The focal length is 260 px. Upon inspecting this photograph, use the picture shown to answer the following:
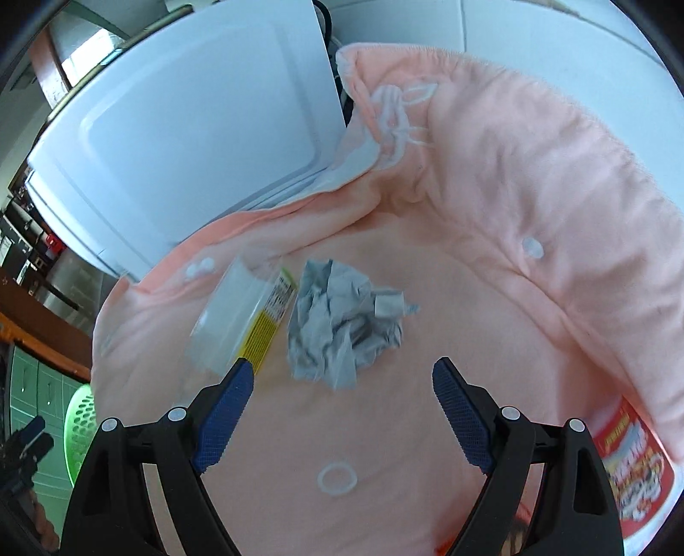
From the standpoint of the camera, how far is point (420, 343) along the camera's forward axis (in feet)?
0.631

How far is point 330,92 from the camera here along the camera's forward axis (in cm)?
22.3

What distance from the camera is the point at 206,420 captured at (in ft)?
0.219

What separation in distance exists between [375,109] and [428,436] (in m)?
0.283

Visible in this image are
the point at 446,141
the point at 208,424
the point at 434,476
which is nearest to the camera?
the point at 208,424

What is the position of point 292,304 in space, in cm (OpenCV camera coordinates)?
(-4.2, 1.3, 23.4)

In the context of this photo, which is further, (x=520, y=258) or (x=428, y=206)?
(x=428, y=206)

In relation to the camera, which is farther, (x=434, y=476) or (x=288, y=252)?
(x=288, y=252)

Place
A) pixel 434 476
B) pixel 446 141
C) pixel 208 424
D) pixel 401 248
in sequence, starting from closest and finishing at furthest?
pixel 208 424 → pixel 434 476 → pixel 446 141 → pixel 401 248

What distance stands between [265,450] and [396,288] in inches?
6.57

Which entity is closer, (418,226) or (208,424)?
(208,424)

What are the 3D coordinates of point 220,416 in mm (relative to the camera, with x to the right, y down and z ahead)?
(-40, 42, 75)

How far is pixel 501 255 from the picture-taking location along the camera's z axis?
20.5 cm

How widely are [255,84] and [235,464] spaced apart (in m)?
0.325

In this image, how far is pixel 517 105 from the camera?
0.428 ft

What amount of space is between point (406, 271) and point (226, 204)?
20.2 cm

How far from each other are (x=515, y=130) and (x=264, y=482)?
327mm

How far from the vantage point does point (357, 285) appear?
0.189m

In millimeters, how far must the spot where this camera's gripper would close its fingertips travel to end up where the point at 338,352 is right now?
39

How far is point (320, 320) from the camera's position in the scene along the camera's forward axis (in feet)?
0.593

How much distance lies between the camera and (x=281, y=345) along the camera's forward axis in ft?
0.712

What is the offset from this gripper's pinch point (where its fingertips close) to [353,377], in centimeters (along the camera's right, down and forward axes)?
(0.8, 2.1, 4.1)

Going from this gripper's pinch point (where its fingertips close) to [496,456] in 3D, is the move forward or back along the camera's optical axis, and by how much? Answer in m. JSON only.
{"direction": "back", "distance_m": 0.076}

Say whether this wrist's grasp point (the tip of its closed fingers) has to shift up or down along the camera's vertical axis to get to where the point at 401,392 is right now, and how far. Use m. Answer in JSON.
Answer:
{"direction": "down", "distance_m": 0.037}

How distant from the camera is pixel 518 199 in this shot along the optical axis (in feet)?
0.571

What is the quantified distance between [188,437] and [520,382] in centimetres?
20.3

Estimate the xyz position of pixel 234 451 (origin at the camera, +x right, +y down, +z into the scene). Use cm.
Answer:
(-8.3, 12.6, 16.8)
